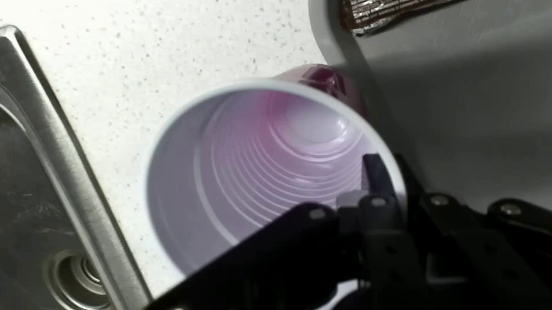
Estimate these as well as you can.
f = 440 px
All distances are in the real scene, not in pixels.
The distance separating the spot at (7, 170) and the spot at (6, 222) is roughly 0.057 metres.
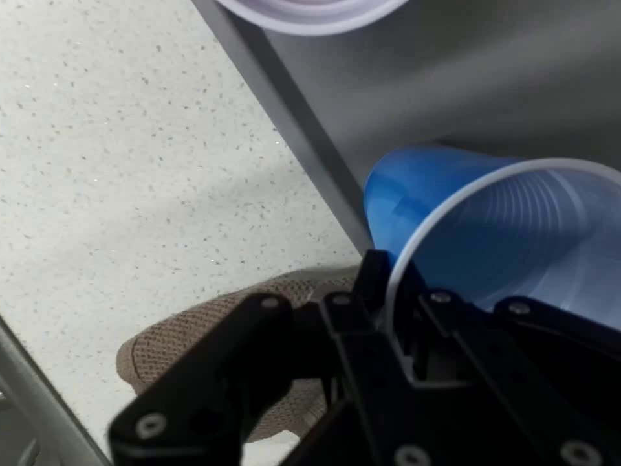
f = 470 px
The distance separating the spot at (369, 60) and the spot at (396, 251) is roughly 0.144 metres.
